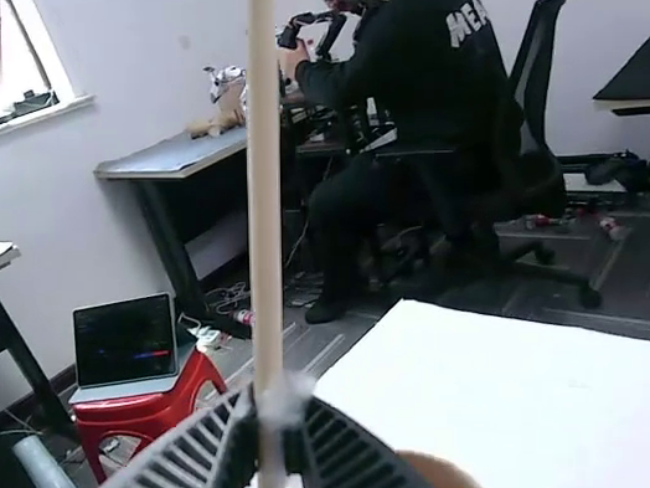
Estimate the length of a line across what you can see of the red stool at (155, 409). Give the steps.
Physical span ≈ 34.4 cm
Endpoints: (83, 446), (220, 377)
Apparent span = √((220 − 83)² + (446 − 377)²) = 153 px
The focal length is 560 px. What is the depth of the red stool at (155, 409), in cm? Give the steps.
Distance from the camera = focal length × physical span ÷ apparent span = 560 × 34.4 ÷ 153 = 125.9 cm
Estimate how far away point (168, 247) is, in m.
2.09
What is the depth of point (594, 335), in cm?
53.5
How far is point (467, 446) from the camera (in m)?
0.46
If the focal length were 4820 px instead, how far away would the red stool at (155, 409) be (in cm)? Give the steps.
Distance from the camera = focal length × physical span ÷ apparent span = 4820 × 34.4 ÷ 153 = 1083.7 cm
